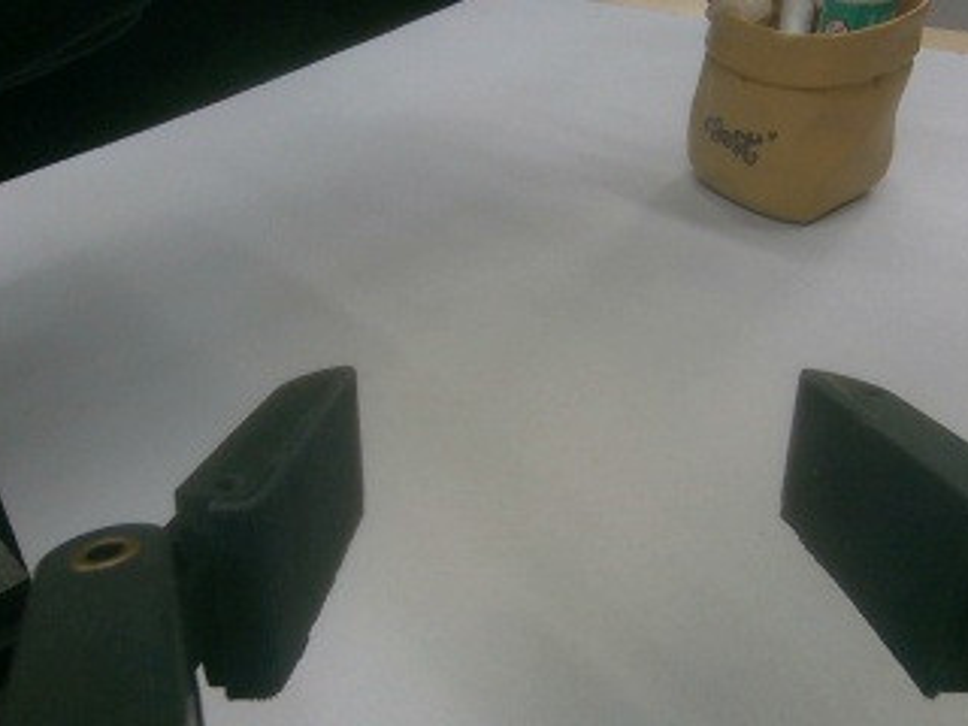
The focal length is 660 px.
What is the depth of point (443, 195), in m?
0.335
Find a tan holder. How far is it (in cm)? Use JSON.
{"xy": [800, 128], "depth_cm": 24.8}
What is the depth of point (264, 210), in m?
0.348
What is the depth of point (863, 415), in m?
0.083
